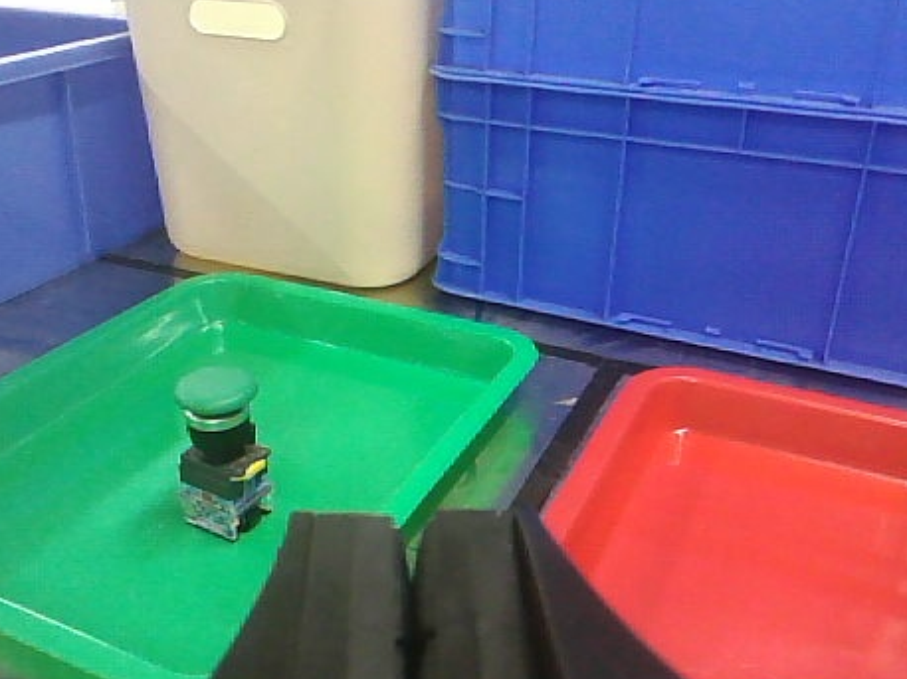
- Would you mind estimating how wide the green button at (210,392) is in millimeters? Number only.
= 37
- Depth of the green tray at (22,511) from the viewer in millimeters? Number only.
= 487
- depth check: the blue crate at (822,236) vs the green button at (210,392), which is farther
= blue crate
